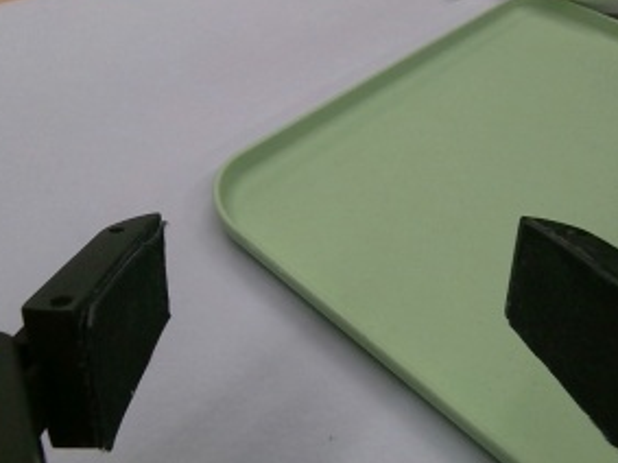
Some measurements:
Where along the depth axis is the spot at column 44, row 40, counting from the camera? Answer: 0.292 m
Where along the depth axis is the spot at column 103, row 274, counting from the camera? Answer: 0.075 m
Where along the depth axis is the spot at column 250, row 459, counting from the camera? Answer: 0.152 m
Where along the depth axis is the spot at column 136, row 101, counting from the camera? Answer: 0.265 m
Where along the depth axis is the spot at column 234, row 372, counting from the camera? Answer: 0.171 m
